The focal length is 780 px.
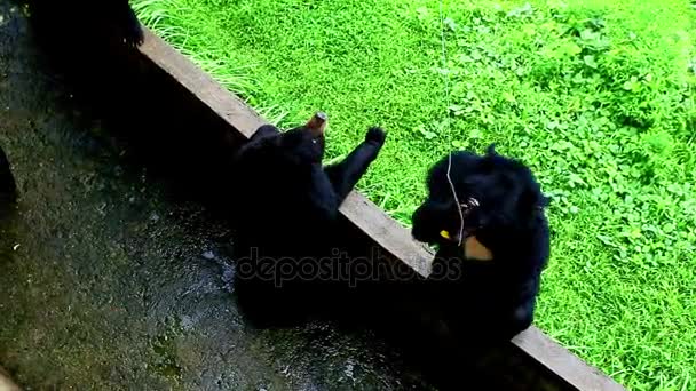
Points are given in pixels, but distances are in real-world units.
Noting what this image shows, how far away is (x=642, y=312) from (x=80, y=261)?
10.7 feet

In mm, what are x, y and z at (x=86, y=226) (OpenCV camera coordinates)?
(-1569, 189, 4699)

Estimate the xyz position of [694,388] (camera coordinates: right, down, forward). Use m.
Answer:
(1.88, 1.05, 4.25)

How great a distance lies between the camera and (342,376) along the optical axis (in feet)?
14.2

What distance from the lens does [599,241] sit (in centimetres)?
475

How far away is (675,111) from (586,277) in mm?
1541

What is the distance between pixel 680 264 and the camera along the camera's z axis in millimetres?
4711

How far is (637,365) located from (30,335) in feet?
10.9

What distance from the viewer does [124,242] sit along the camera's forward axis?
4664 mm

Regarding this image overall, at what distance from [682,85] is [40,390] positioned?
4.52 meters

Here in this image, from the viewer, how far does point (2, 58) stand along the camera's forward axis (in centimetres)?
535

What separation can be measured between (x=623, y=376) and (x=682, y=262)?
92 cm

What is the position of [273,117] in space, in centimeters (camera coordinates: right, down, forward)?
(-48, -50, 502)

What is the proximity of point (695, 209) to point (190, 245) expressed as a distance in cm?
314

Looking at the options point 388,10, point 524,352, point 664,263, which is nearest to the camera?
point 524,352

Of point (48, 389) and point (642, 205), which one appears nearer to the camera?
point (48, 389)

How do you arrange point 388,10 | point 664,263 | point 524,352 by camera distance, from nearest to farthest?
point 524,352 → point 664,263 → point 388,10

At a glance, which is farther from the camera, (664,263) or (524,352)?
(664,263)

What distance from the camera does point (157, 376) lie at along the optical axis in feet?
13.9

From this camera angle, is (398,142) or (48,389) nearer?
(48,389)

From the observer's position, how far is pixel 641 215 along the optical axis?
16.0 feet

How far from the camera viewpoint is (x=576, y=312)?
14.6 feet

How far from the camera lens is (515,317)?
368 cm
